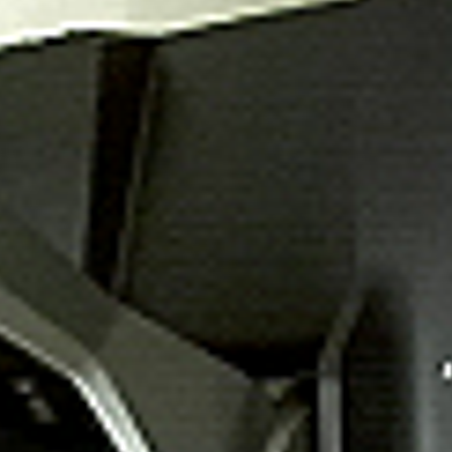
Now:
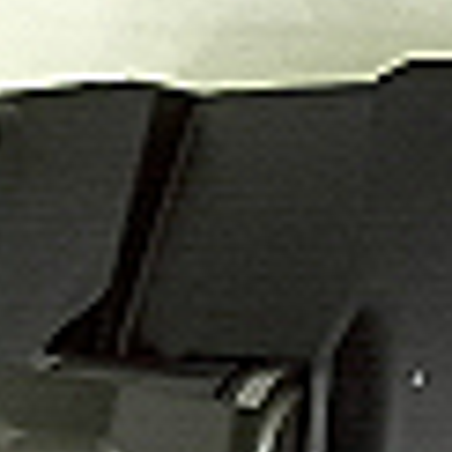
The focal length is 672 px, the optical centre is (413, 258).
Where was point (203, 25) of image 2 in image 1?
out of view
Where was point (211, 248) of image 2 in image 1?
[193, 222]
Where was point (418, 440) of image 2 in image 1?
out of view
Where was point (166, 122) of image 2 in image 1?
[121, 74]
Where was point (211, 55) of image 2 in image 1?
out of view
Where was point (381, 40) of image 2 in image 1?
out of view
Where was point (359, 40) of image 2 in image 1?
out of view
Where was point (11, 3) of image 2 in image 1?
out of view
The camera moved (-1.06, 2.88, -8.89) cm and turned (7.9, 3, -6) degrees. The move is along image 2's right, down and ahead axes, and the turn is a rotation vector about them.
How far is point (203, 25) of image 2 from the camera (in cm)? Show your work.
Same point in image 1: out of view, so can't triangulate
Estimated depth ≈ 89.1 cm
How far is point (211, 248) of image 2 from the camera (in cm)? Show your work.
Same point in image 1: (193, 222)
Lens distortion: small
With the camera's turn undone = (193, 222) rotated by (-7.9, -3, 6) degrees = (154, 290)
Disparity in x = 154 − 211 = -57 px
Pixels from centre = 154 − 413 = -259 px
Depth = (focal length × move right − pixels from centre × move ahead) / disparity = (672 × (-1.06) − (-259) × (-8.89)) / (-57) = (-712.32 − 2302.51) / (-57) = -3014.83 / (-57) = 52.9 cm
